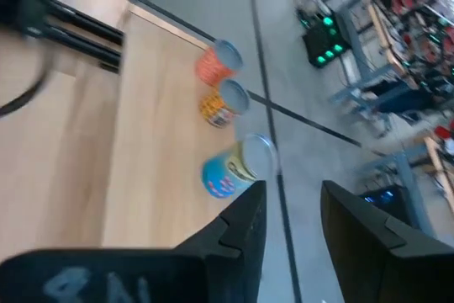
- the can at [244, 164] from gripper fingertips: 24 centimeters
